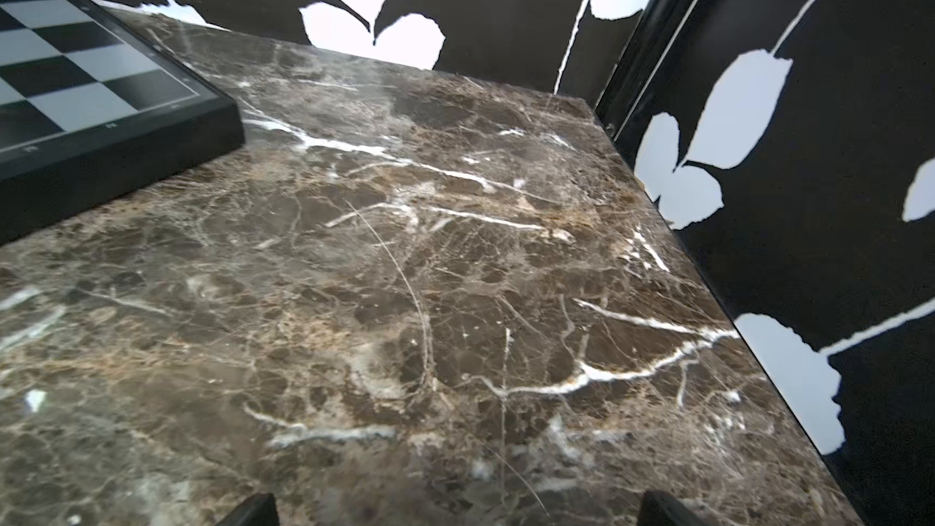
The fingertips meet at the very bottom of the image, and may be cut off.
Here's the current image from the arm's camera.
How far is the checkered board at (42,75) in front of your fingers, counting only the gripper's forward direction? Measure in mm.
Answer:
154 millimeters.
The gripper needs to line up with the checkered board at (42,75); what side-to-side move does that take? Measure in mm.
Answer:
Left by 215 millimeters.
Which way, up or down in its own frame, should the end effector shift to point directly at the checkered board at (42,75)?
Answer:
Up.
